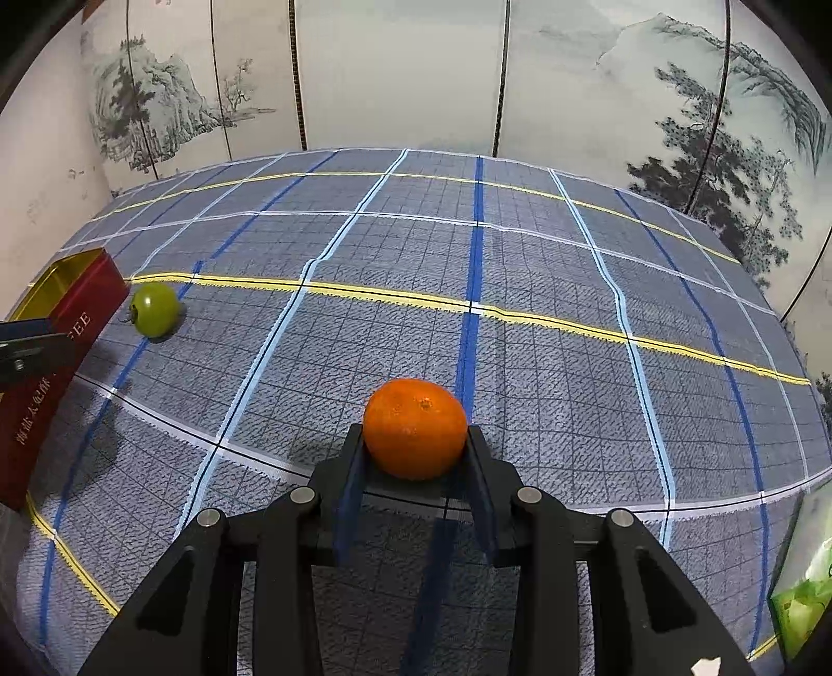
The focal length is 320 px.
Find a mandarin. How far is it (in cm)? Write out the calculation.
Position in the image: (414, 421)
Opposite edges: (363, 420), (465, 439)
Apparent size = √((465 - 363)² + (439 - 420)²) = 104 px
Real size ≈ 3.5 cm
Depth = focal length × real size / apparent size = 320 × 3.5 / 104 = 10.8 cm
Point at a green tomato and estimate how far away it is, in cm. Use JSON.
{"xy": [154, 306], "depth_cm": 14.7}
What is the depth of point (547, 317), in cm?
17.4
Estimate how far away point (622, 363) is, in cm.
15.4
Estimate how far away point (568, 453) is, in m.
0.122
